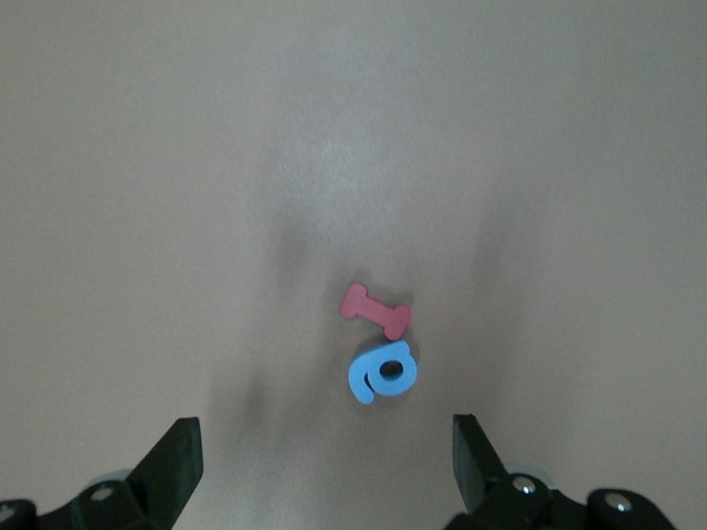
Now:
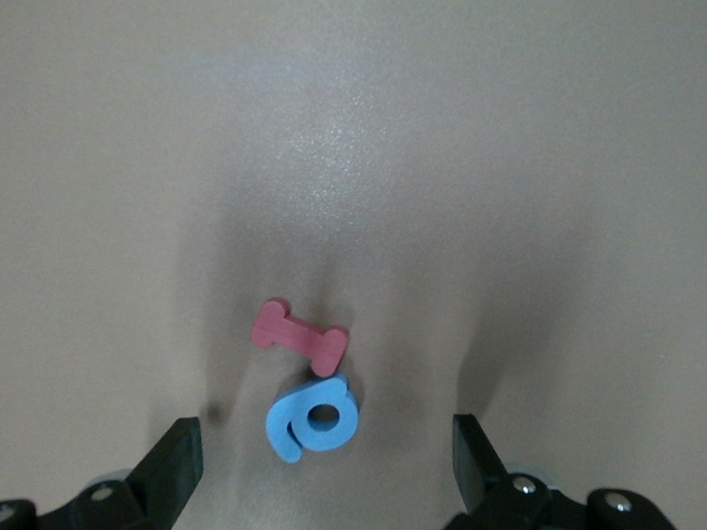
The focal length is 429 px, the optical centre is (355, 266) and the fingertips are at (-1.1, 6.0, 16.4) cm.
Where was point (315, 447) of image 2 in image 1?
[384, 393]
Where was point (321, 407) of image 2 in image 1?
[390, 363]
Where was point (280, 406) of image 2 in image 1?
[359, 362]
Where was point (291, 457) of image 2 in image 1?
[366, 400]
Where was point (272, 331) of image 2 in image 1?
[356, 306]
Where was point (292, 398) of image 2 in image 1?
[368, 355]
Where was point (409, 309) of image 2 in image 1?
[455, 293]
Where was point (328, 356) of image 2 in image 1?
[397, 325]
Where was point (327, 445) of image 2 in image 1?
[393, 391]
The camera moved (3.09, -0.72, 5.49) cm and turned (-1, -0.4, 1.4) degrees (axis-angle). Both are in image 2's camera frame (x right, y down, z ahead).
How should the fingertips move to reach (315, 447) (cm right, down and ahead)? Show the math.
In image 1: (384, 393)
Lens distortion: small
Corrected for the turn = (384, 393) rotated by (1, 0.4, -1.4) degrees = (390, 384)
Disparity in x = 390 - 315 = 75 px
Pixels from centre = 390 - 355 = 35 px
Depth = (focal length × move right - pixels from centre × move ahead) / disparity = (429 × 3.09 - 35 × 5.49) / 75 = (1325.61 - 192.15) / 75 = 1133.46 / 75 = 15.1 cm
Right of the camera = (x - centre x) × depth / focal length = (315 - 355) × 15.1 / 429 = -1.4 cm
Down from the camera = (y - centre y) × depth / focal length = (447 - 266) × 15.1 / 429 = 6.4 cm
Offset = (right, down, depth) - fingertips = (-1.4, 6.4, 15.1) - (-1.1, 6.0, 16.4) = (-0.3, 0.4, -1.3) cm
Between the fingers? yes
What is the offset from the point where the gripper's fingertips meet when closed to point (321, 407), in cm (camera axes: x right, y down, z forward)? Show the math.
In image 1: (390, 363)
Lens distortion: small
Corrected for the turn = (390, 363) rotated by (1, 0.4, -1.4) degrees = (395, 354)
Disparity in x = 395 - 321 = 74 px
Pixels from centre = 395 - 355 = 40 px
Depth = (focal length × move right - pixels from centre × move ahead) / disparity = (429 × 3.09 - 40 × 5.49) / 74 = (1325.61 - 219.6) / 74 = 1106.01 / 74 = 14.9 cm
Right of the camera = (x - centre x) × depth / focal length = (321 - 355) × 14.9 / 429 = -1.2 cm
Down from the camera = (y - centre y) × depth / focal length = (407 - 266) × 14.9 / 429 = 4.9 cm
Offset = (right, down, depth) - fingertips = (-1.2, 4.9, 14.9) - (-1.1, 6.0, 16.4) = (-0.1, -1.1, -1.5) cm
Between the fingers? maybe
